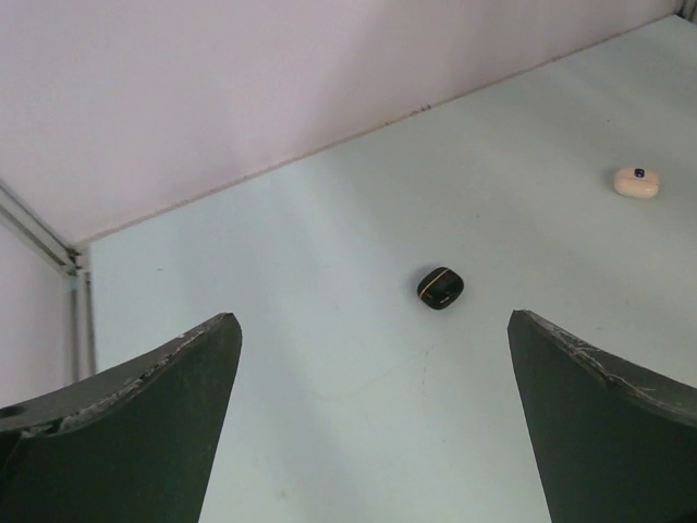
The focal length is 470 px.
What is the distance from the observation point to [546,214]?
610mm

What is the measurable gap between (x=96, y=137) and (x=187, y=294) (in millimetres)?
246

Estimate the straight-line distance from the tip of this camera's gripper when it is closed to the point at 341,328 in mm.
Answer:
418

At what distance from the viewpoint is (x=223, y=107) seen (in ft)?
2.236

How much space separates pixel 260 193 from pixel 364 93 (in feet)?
0.748

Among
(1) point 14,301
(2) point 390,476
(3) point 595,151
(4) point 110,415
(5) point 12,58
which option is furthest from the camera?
(3) point 595,151

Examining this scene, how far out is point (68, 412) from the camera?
7.6cm

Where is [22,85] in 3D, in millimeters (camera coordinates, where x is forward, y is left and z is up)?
(579, 387, 210)

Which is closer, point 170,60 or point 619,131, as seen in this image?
point 170,60

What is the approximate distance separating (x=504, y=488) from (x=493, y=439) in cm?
4.5

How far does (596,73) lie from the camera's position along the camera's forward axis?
0.772 metres

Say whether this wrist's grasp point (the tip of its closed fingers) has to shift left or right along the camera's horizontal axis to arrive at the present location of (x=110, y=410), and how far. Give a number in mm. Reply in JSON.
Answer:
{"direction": "left", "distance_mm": 48}

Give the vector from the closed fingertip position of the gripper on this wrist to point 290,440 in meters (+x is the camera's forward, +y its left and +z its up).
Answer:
(0.344, 0.068, -0.168)

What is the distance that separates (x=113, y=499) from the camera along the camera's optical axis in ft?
0.273

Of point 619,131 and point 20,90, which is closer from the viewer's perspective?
point 20,90

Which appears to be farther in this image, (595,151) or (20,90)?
(595,151)

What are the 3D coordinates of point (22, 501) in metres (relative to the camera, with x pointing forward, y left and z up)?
(0.064, 0.042, -0.031)

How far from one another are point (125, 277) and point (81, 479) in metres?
0.659

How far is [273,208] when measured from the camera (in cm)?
70.7

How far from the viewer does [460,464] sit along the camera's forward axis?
447 mm

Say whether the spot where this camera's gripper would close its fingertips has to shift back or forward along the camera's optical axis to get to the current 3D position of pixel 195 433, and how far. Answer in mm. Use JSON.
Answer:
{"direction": "back", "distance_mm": 31}

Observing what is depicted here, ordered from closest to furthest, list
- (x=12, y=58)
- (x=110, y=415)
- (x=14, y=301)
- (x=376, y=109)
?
(x=110, y=415) → (x=12, y=58) → (x=14, y=301) → (x=376, y=109)

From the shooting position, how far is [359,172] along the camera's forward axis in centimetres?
72.4

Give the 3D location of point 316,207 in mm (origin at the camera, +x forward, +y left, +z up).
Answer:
(693, 46, 79)

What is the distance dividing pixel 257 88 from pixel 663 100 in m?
0.627

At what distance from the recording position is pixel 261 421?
511 millimetres

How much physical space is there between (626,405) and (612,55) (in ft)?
3.018
